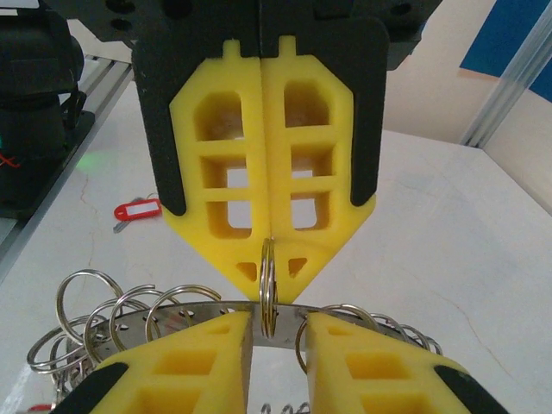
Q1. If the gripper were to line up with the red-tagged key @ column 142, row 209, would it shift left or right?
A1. To line up with the red-tagged key @ column 142, row 209, the gripper must shift left.

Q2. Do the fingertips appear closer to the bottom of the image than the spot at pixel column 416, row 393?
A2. No.

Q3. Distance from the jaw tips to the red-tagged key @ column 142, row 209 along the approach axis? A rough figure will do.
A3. The forward distance from the fingertips along the tool axis to the red-tagged key @ column 142, row 209 is 0.23m.

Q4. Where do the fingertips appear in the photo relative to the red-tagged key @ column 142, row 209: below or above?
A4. In the photo, the fingertips are below the red-tagged key @ column 142, row 209.

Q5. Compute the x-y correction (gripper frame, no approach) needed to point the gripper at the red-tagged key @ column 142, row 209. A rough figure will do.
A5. In the gripper's own frame, pointing the fingers straight at the red-tagged key @ column 142, row 209 calls for a shift of 0.13m to the left and 0.08m down.

